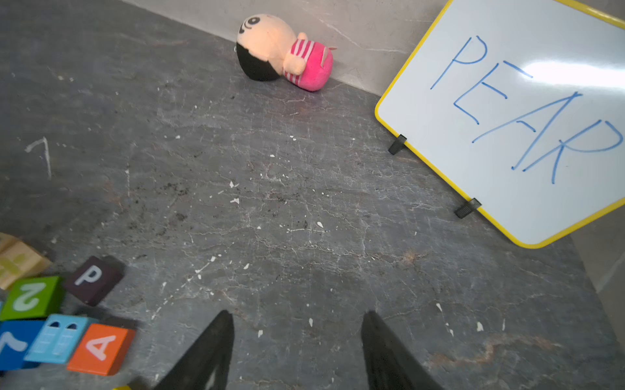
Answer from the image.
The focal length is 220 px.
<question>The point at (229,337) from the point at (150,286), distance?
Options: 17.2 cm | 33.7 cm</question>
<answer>17.2 cm</answer>
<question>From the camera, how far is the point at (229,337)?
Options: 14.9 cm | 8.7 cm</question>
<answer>8.7 cm</answer>
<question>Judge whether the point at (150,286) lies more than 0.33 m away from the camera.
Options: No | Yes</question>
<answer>No</answer>
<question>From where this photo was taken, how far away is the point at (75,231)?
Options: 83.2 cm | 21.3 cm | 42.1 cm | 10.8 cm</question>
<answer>21.3 cm</answer>
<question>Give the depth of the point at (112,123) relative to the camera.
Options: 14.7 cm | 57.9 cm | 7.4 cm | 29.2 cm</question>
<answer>29.2 cm</answer>
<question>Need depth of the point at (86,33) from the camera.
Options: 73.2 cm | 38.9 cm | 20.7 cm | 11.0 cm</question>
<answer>38.9 cm</answer>
